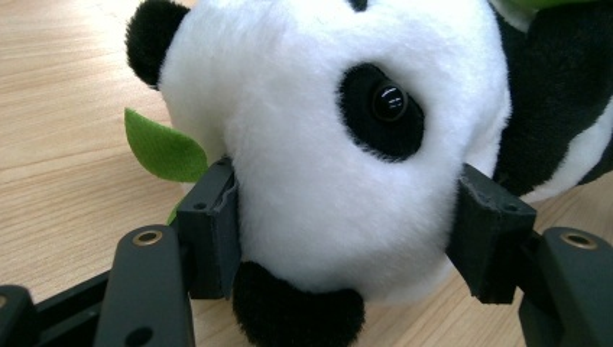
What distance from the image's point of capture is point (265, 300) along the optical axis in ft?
0.24

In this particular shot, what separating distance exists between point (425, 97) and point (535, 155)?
0.213 ft

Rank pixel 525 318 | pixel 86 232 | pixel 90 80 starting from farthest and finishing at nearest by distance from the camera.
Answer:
pixel 90 80
pixel 86 232
pixel 525 318

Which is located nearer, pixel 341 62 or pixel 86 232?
pixel 341 62

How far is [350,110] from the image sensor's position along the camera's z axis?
0.07m

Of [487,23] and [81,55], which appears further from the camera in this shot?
[81,55]

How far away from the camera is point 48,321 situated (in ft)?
0.19

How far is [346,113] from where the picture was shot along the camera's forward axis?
6.7 centimetres

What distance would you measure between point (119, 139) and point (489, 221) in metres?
0.16

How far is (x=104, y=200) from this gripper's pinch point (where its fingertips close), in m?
0.10

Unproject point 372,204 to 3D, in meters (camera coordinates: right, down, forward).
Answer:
(0.014, 0.007, 0.069)

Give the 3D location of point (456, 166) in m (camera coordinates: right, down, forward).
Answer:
(0.035, -0.002, 0.074)

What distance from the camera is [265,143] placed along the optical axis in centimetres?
7.1

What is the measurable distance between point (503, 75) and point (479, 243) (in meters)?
0.04

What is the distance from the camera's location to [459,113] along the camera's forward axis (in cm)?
7.1

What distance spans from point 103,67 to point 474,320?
24.1 cm

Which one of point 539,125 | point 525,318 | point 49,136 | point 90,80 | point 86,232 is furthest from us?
point 90,80

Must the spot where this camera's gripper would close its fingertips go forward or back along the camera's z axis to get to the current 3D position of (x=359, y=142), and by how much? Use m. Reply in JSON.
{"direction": "back", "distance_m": 0.040}

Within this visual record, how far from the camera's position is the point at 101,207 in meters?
0.14

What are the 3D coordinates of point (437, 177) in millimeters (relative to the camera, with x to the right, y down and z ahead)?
(30, 1, 73)

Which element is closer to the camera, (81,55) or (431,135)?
(431,135)

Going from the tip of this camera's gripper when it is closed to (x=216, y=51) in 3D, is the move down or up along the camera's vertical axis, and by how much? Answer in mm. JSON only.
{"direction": "up", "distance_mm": 27}

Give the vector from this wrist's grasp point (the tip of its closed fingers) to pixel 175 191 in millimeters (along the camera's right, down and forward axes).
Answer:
(-67, 13, 40)

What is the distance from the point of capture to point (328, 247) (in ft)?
0.23

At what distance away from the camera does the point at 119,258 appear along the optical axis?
0.197 feet

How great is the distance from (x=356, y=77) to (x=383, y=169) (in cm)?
2.1

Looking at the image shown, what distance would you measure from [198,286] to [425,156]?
2.37 inches
